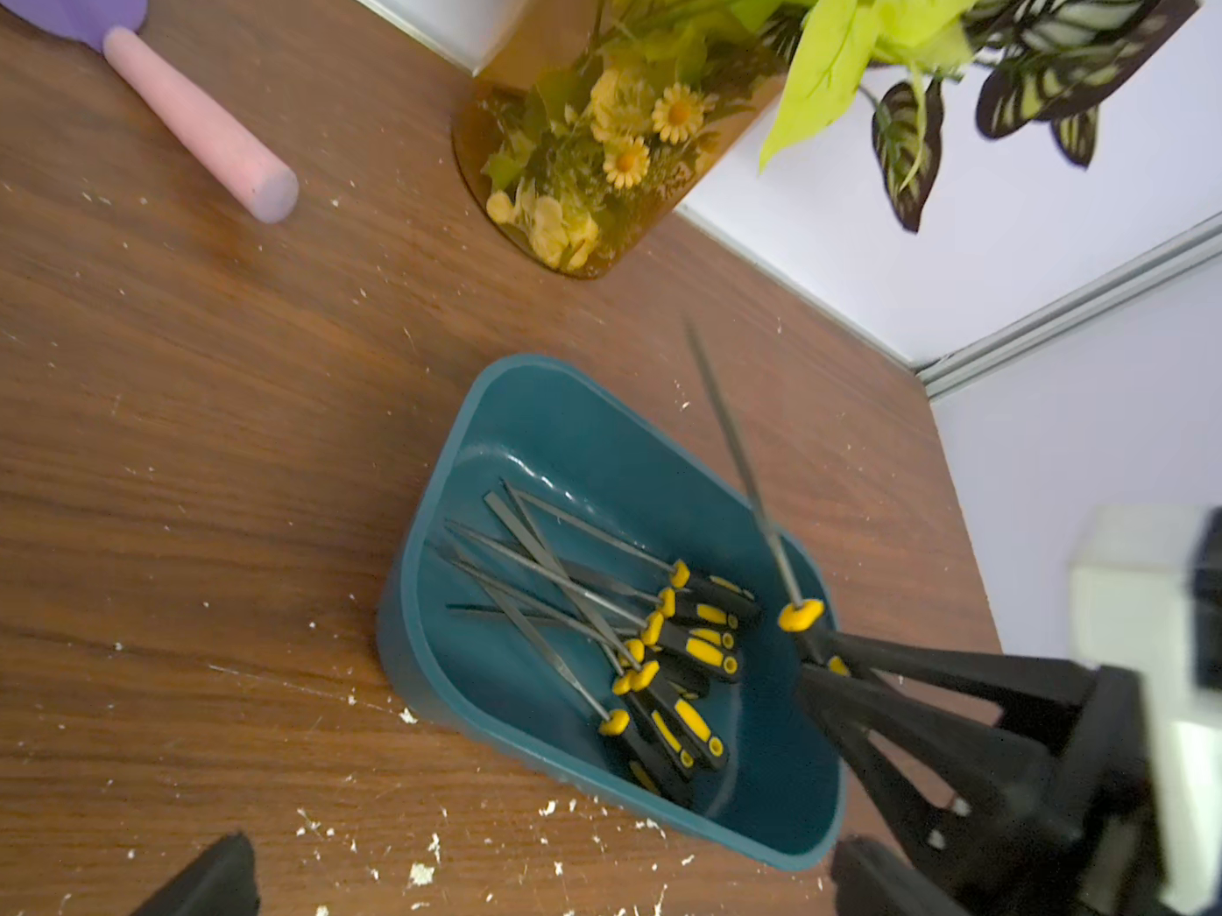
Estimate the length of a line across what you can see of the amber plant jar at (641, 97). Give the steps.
Real size ≈ 13.0 cm
Opposite edges: (525, 14), (720, 154)
Size in the image = sqrt((720 - 525)^2 + (154 - 14)^2) = 240 px
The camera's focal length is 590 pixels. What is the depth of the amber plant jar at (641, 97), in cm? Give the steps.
Depth = focal length * real size / size in the image = 590 * 13.0 / 240 = 32.0 cm
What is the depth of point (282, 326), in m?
0.279
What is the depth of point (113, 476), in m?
0.222
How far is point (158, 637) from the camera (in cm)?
21.4
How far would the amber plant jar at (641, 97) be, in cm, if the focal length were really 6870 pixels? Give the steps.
Depth = focal length * real size / size in the image = 6870 * 13.0 / 240 = 372.1 cm
